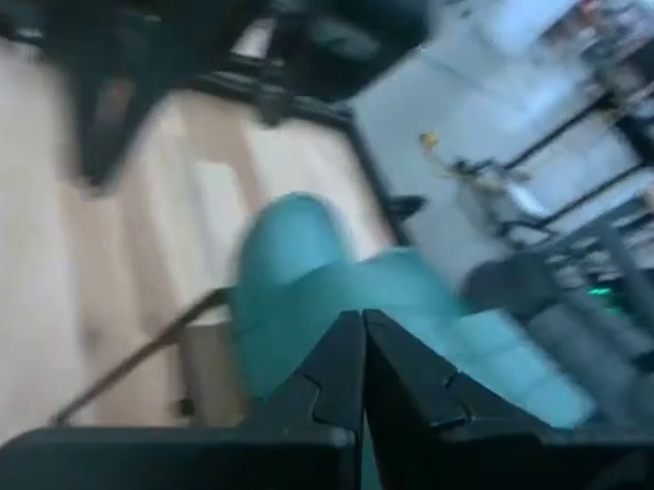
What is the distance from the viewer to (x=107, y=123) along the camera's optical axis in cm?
12.2

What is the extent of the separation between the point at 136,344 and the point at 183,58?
26.8 cm

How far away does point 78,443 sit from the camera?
0.115 ft

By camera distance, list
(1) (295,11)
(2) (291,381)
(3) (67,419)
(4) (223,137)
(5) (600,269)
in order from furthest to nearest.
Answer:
(5) (600,269) → (4) (223,137) → (3) (67,419) → (1) (295,11) → (2) (291,381)

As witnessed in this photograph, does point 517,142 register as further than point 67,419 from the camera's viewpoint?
Yes

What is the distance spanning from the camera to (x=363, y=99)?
295.0 cm

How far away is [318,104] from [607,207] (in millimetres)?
2980

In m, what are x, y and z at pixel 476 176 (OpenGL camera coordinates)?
(1.029, 0.475, -3.344)

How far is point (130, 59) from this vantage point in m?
0.125

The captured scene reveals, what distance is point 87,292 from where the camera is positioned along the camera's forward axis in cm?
34.4

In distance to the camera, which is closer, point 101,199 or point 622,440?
point 622,440

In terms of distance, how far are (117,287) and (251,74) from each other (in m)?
0.365

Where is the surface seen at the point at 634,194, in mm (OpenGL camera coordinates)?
(1792, 298, -2825)

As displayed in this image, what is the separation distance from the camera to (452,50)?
14.176ft

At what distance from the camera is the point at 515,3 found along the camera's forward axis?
430.4 centimetres

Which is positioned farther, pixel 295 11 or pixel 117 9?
pixel 295 11

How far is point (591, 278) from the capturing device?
2.825 metres

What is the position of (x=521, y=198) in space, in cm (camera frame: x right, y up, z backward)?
(135.5, 32.4, -337.0)

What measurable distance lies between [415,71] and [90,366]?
387.5 centimetres

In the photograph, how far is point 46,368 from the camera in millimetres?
300

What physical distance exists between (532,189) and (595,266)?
86.0 cm

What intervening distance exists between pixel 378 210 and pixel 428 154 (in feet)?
8.485

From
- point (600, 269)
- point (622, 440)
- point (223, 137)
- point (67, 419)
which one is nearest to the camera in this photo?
point (622, 440)
